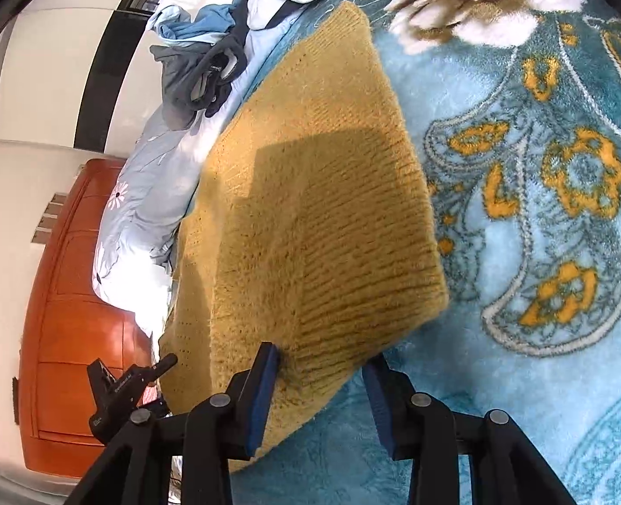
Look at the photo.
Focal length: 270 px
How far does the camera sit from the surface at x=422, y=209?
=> 0.103 meters
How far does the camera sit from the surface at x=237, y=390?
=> 0.085 meters
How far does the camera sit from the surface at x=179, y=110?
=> 0.392 meters
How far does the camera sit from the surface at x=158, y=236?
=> 0.626 meters
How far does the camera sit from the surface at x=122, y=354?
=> 0.771 meters
